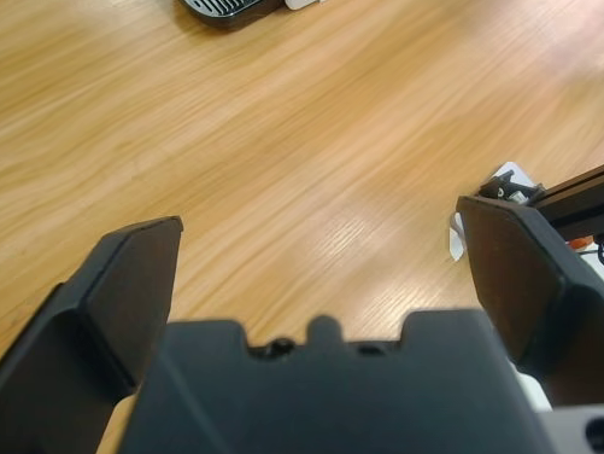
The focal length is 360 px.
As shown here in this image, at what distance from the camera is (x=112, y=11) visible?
1.145 feet

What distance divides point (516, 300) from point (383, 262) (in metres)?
0.26

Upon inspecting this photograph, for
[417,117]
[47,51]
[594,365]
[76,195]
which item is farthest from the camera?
[417,117]

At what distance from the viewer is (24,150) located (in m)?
0.30

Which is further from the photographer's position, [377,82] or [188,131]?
[377,82]

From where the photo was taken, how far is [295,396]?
0.05 m

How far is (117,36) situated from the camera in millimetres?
343

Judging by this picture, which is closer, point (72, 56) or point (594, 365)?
point (594, 365)

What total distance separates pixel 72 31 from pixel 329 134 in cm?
25.1

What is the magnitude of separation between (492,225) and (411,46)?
15.13 inches

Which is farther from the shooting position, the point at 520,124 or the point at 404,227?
the point at 520,124

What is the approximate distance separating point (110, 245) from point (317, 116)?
0.31 meters

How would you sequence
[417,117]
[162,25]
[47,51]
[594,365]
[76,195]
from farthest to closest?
[417,117] → [162,25] → [47,51] → [76,195] → [594,365]

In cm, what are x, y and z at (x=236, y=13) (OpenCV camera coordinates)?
(-6.1, -20.0, 34.8)

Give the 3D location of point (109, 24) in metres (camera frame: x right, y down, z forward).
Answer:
(-0.179, -0.187, 0.344)

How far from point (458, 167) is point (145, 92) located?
321 millimetres

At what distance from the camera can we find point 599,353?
6.6 cm

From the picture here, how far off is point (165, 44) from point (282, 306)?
0.885 ft

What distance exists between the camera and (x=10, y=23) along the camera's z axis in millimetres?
325

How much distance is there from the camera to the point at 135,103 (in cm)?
33.0

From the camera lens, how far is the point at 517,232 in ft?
0.29

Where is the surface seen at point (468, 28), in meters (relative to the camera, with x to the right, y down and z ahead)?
(0.204, -0.243, 0.442)

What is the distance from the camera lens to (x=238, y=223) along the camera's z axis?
1.049 ft
